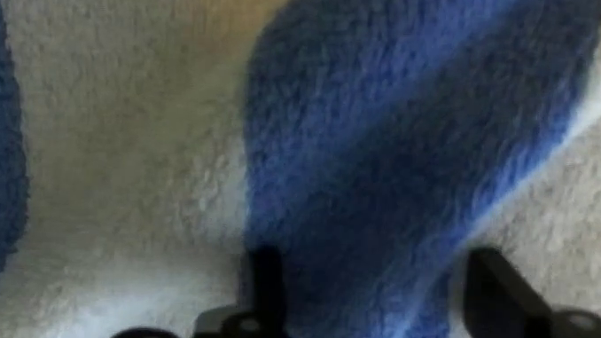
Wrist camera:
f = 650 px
depth to point (599,66) (cm) = 14.1
depth to point (432,327) (cm) = 17.4
range to point (445,326) (cm) = 17.4
point (71,216) distance from lens (cm) = 15.8
point (163,304) distance from lens (cm) = 16.4
3D dist point (432,327) to point (71,216) (cm) = 9.8
point (587,212) depth (from camera) (cm) = 15.9
